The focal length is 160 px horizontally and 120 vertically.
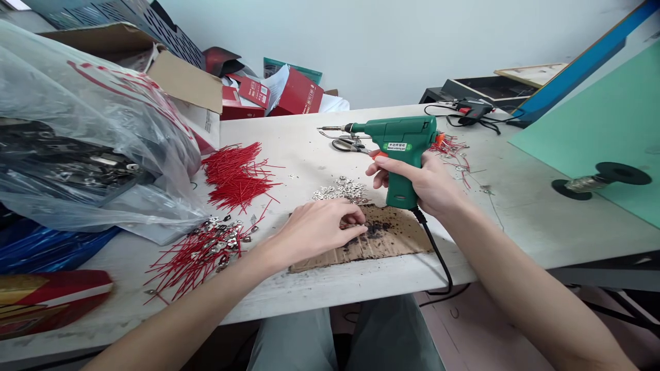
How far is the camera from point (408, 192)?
0.22 m

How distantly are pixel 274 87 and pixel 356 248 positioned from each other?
1.16 meters

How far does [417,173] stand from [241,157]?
36.0cm

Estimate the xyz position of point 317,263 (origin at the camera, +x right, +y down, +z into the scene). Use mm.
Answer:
(-16, 142, 230)

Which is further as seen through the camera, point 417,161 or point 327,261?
point 327,261

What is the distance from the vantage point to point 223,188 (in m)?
0.32

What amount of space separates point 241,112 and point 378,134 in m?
0.87

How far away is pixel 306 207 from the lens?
22.6cm

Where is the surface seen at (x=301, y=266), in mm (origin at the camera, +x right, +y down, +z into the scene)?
(-40, 147, 228)

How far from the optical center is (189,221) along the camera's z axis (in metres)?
0.24

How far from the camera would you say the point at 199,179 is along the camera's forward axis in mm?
343

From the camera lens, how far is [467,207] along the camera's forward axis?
0.18m

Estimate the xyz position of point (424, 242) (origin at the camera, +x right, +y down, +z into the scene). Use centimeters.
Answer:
(14.2, 11.2, 24.6)

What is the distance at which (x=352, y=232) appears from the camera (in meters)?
0.22

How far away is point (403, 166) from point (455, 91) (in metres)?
0.97

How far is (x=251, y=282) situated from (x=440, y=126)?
0.60 metres

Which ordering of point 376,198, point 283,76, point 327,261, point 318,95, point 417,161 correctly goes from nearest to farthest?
point 417,161 → point 327,261 → point 376,198 → point 283,76 → point 318,95

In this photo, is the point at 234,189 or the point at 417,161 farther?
the point at 234,189

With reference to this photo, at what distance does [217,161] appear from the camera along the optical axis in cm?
34.7

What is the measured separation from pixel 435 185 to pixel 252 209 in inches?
11.16

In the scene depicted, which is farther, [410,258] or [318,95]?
[318,95]

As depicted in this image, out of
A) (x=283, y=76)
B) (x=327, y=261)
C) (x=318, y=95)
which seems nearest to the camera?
(x=327, y=261)

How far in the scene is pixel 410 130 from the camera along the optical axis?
0.20 m
